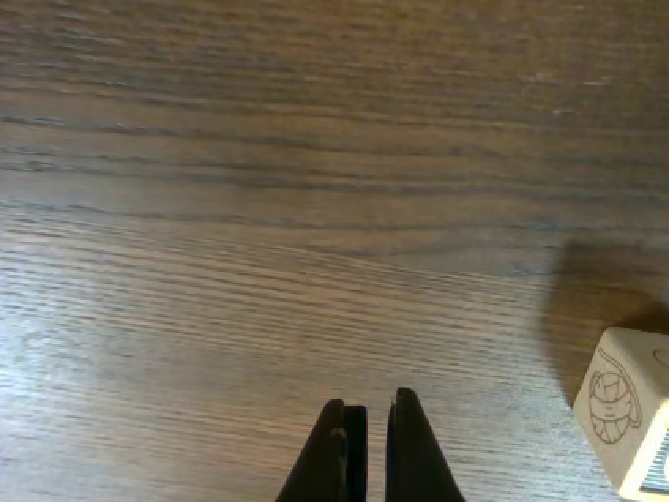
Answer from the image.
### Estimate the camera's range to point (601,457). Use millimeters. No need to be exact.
Estimated at 127mm.

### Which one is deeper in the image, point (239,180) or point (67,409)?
Point (67,409) is farther.

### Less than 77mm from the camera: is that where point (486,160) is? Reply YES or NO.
NO.

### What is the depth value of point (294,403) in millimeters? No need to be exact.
151mm or so.

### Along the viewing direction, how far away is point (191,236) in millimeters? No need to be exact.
I'd say 135mm.

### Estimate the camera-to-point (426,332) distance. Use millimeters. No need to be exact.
I'd say 140mm.

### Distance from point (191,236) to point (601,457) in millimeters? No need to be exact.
I get 119mm.

